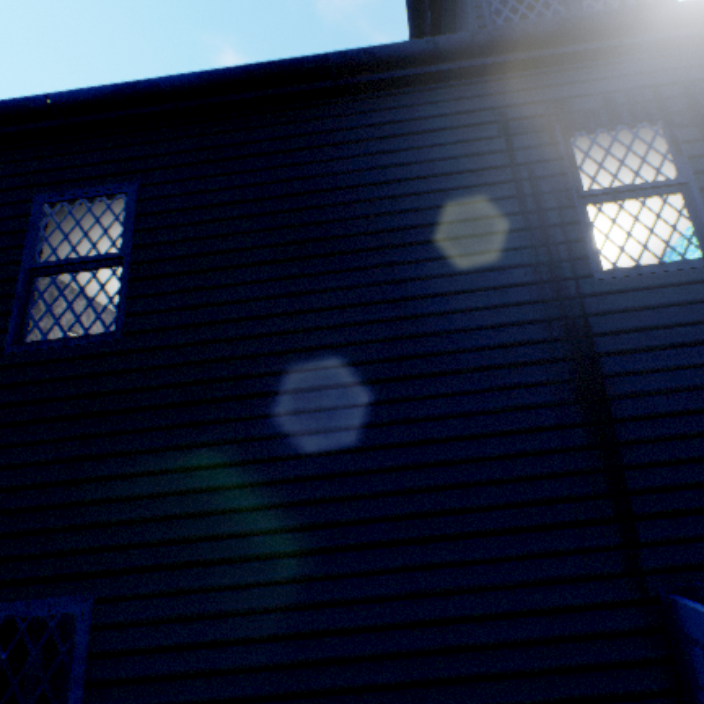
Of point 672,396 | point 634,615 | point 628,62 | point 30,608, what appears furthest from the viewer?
point 628,62

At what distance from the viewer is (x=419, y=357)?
412 centimetres

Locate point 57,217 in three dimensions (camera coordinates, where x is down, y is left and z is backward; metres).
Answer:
(-1.71, 3.62, -6.81)

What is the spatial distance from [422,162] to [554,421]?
2.56 metres

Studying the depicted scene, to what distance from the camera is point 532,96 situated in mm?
4612

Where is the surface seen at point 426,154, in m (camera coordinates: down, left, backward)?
(-1.84, -0.70, -4.64)

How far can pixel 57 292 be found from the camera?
8347 mm

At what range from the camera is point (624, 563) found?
3.46m

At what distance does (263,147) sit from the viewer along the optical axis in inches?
196

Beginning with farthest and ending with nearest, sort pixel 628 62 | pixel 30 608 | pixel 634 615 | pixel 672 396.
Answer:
1. pixel 628 62
2. pixel 30 608
3. pixel 672 396
4. pixel 634 615

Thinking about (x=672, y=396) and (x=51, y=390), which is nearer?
(x=672, y=396)

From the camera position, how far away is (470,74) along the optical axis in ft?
15.5

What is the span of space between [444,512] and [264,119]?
13.0 ft

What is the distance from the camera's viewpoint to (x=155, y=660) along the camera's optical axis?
3892mm

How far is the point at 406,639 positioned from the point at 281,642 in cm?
85

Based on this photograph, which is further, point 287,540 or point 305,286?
point 305,286

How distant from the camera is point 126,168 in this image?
17.1 ft

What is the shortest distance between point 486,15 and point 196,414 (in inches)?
197

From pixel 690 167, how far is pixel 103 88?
5383mm

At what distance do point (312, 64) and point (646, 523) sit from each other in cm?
465

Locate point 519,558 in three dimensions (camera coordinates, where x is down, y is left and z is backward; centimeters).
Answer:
(140, -116, -360)

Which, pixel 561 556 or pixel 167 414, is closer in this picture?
pixel 561 556

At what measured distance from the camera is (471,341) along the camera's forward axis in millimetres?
4076
